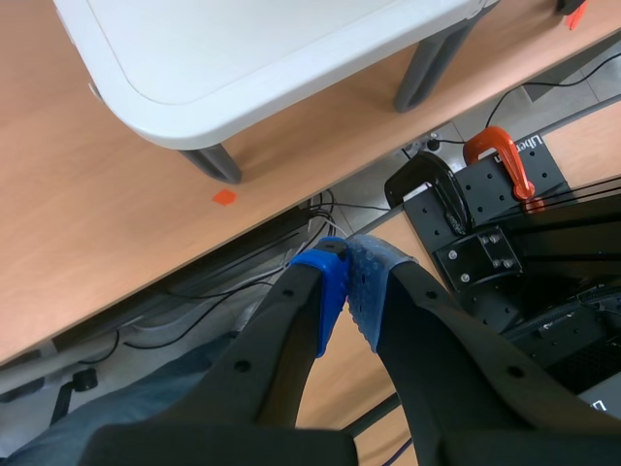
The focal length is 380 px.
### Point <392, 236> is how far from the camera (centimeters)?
The camera is separated from point <392, 236> by 47 cm.

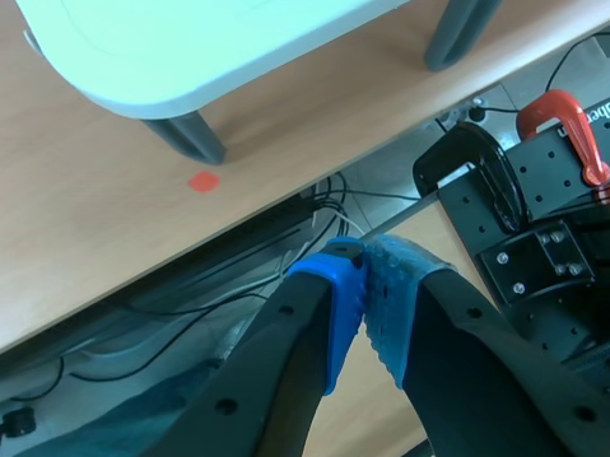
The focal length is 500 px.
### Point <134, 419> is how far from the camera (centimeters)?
The camera is separated from point <134, 419> by 82 cm.

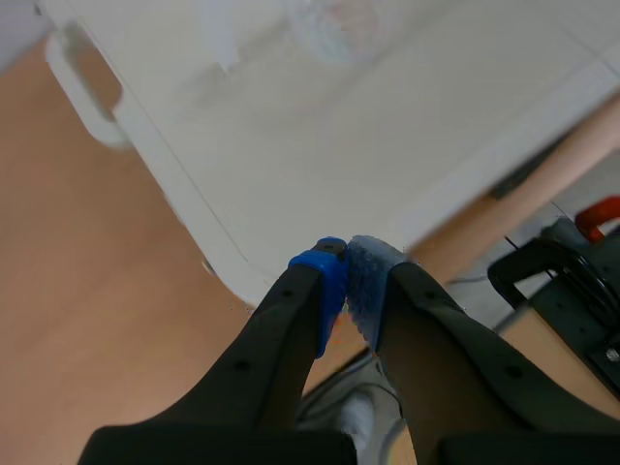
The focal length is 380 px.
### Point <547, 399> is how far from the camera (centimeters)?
The camera is separated from point <547, 399> by 6 cm.

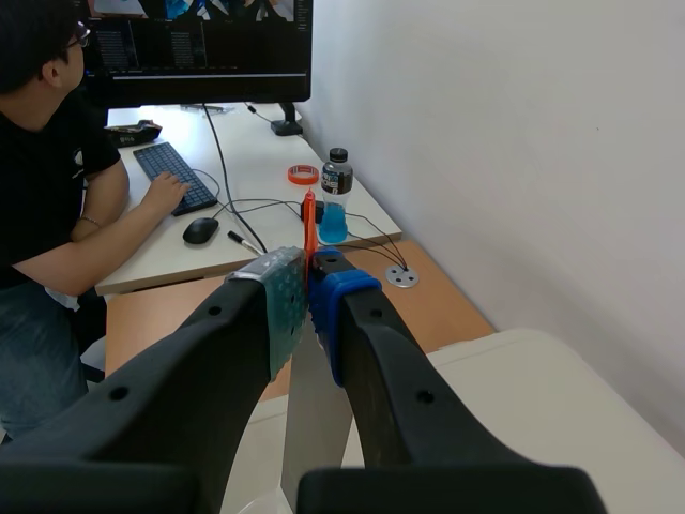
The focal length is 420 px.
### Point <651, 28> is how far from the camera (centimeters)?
The camera is separated from point <651, 28> by 49 cm.

